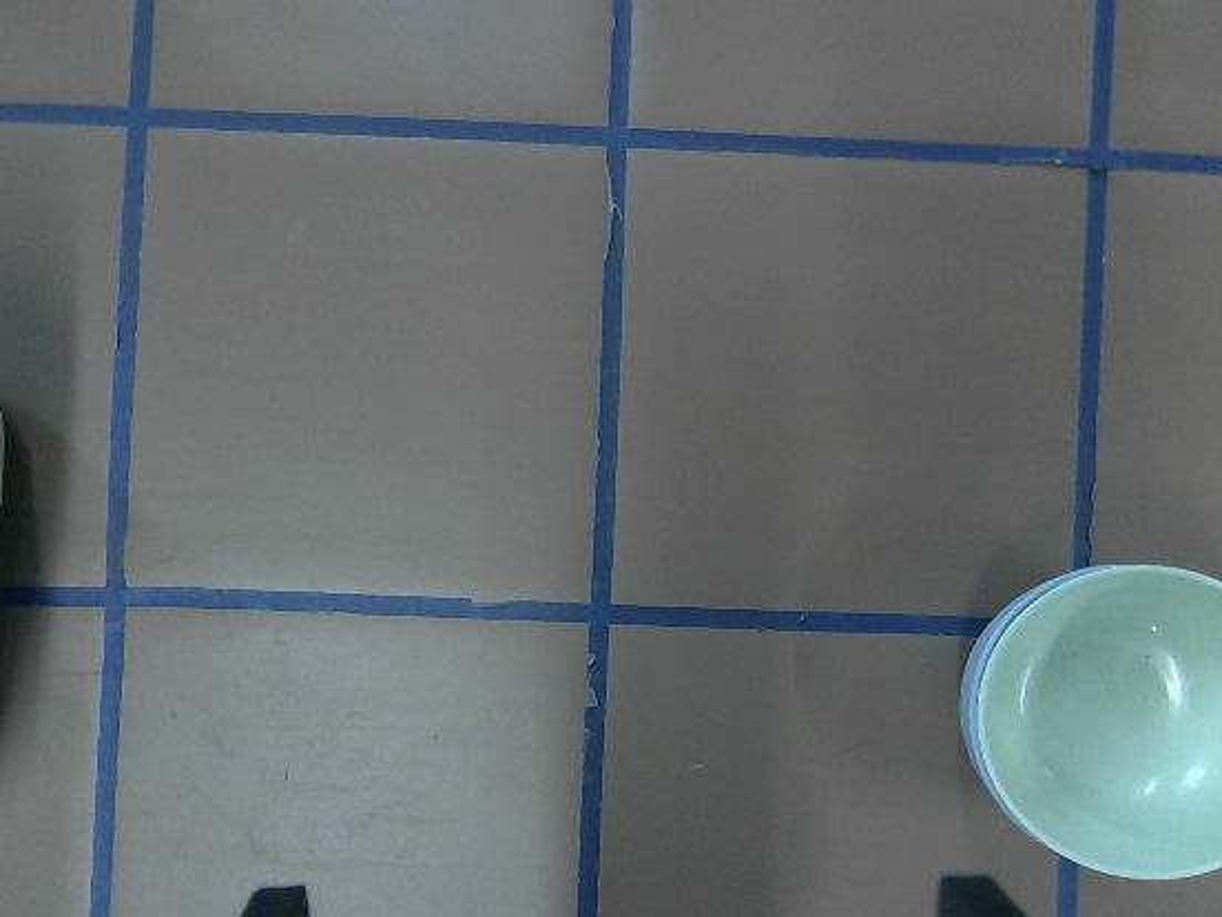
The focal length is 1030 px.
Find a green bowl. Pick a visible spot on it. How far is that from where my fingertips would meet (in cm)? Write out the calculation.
Where the fingertips would meet: pixel (616, 904), depth ≈ 16.0 cm
Green bowl: pixel (1103, 676), depth ≈ 50.3 cm
Ahead = object depth - fingertip depth = 50.3 - 16.0 = 34.3 cm
Right of the fingertips ≈ 26.5 cm
Down from the fingertips ≈ 1.2 cm
Total distance = sqrt(ahead^2 + right^2 + down^2) = sqrt(34.3^2 + 26.5^2 + 1.2^2) = 43.4 cm
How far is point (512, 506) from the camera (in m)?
0.515
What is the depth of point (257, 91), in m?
0.516
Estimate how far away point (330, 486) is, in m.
0.515
